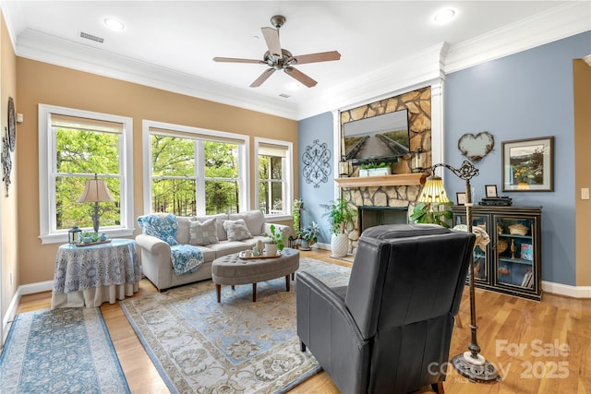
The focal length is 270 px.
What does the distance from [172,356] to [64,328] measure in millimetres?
1246

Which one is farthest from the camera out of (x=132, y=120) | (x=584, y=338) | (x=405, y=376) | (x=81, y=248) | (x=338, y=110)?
(x=338, y=110)

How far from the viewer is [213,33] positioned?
3373 millimetres

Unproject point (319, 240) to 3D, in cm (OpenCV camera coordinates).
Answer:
(52, 95, 599)

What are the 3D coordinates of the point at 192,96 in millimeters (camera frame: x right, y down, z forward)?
(-1784, -1744, 4723)

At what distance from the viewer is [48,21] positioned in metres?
3.07

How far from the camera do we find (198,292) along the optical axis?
3.33m

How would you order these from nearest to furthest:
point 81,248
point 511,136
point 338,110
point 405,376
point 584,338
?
1. point 405,376
2. point 584,338
3. point 81,248
4. point 511,136
5. point 338,110

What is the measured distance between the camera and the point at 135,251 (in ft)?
10.7

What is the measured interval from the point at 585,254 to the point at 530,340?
5.49 ft

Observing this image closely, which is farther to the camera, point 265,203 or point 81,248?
point 265,203

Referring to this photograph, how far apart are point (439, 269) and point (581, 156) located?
3108 millimetres

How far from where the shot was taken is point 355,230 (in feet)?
17.4

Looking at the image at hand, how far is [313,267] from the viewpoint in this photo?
4453 millimetres

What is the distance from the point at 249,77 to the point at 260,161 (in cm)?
173

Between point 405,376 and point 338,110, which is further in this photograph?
point 338,110

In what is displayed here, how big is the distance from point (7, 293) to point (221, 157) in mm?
3368

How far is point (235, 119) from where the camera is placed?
531cm

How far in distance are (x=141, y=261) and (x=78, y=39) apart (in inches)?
119

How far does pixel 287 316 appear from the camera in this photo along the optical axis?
268 centimetres

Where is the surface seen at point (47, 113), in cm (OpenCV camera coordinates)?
(-311, -104, 342)

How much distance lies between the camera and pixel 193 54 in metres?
3.88
